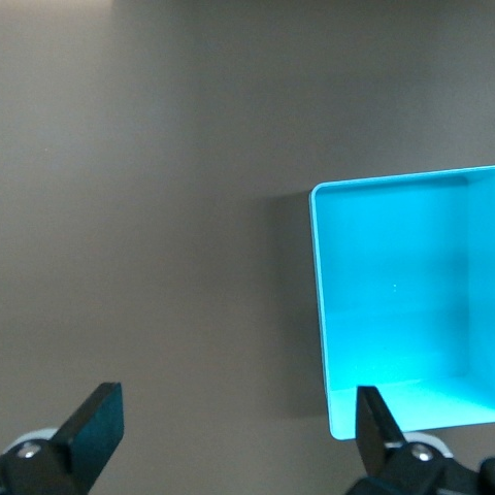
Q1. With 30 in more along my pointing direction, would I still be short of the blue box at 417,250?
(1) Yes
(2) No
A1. 2

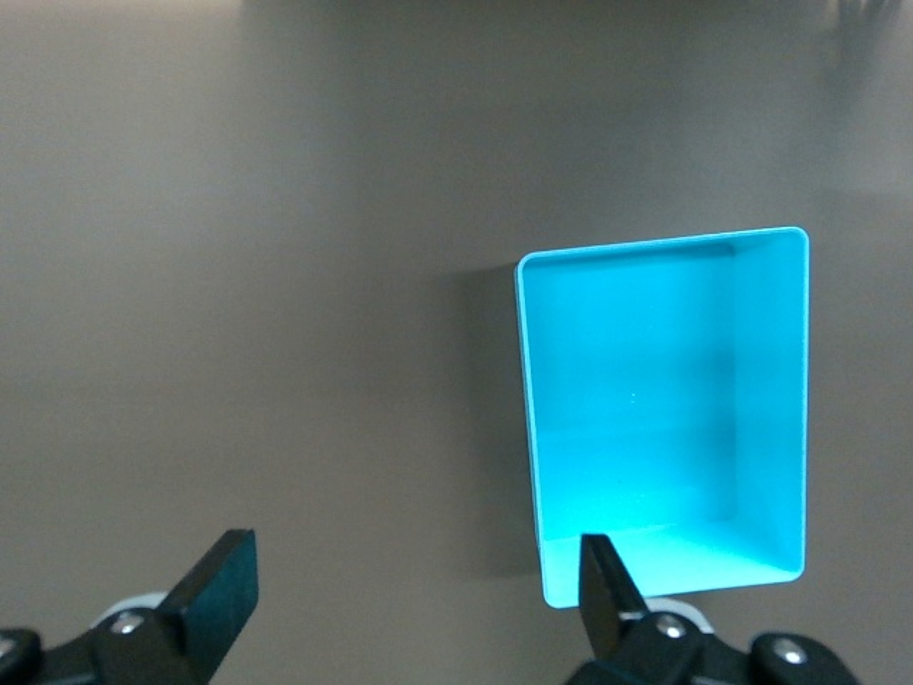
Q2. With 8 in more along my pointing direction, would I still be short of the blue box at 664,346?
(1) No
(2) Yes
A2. 2

